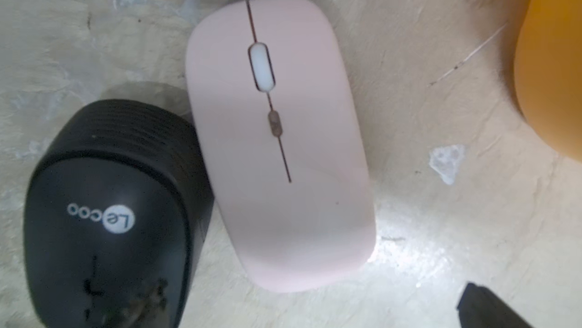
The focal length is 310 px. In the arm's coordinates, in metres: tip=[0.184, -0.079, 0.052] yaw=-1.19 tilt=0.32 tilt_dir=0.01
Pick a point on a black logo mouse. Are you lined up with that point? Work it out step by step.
Black logo mouse: pixel (105, 216)
Where the gripper would land: (316, 261)
Error right in the image: about -0.067 m
Error up in the image: about 0.023 m
Image right, in the arm's axes = (cos(yaw), sin(yaw)) = (cos(-1.19), sin(-1.19)) = (0.372, -0.928)
Image up, in the arm's axes = (-sin(yaw), cos(yaw)) = (0.928, 0.372)
Move = error right * image right + error up * image up = -0.067 * (0.372, -0.928) + 0.023 * (0.928, 0.372) = (-0.004, 0.071) m
New position = tip + move = (0.184, -0.079) + (-0.004, 0.071) = (0.180, -0.008) m
Distance to move = sqrt((-0.004)^2 + 0.071^2) = 0.071 m
Lined up (within 0.02 m)? 0.071 >= 0.02, so no
